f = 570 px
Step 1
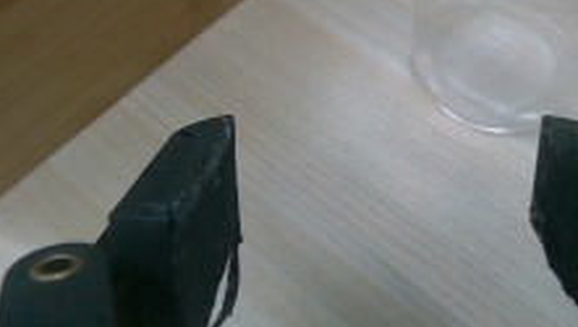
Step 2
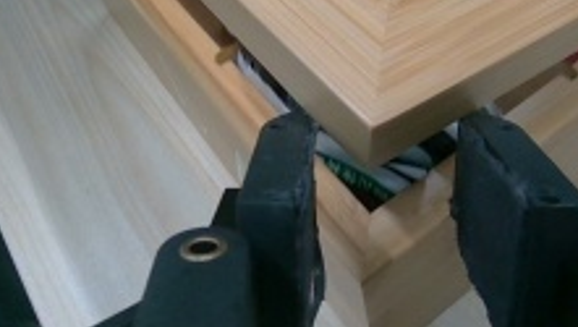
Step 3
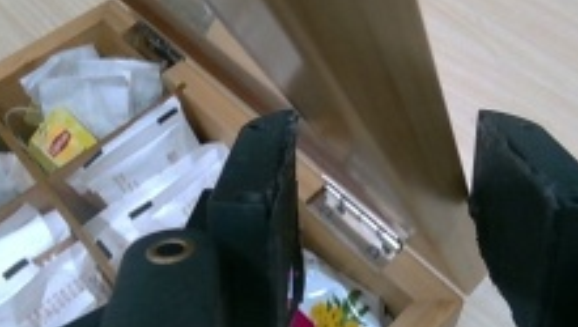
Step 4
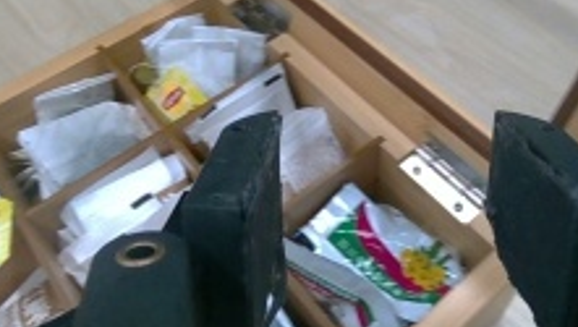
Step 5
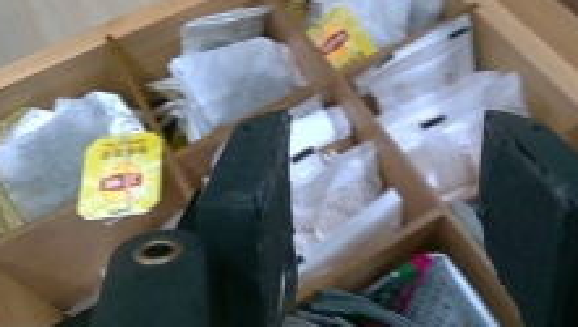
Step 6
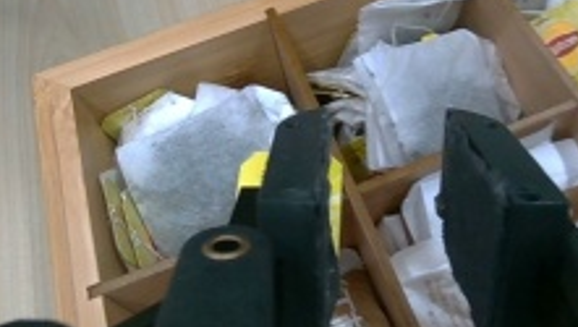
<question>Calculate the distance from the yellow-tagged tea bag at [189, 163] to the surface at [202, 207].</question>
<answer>1.4 centimetres.</answer>
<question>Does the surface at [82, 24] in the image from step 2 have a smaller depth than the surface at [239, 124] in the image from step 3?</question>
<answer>No.</answer>
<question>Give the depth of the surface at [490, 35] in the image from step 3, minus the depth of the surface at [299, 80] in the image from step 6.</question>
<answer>18.4 centimetres.</answer>
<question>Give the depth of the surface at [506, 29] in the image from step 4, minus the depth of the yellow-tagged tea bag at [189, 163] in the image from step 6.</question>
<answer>3.3 centimetres.</answer>
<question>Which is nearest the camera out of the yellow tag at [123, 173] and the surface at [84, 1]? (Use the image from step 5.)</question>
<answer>The yellow tag at [123, 173].</answer>
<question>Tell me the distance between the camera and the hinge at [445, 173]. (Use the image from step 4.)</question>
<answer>23.7 centimetres.</answer>
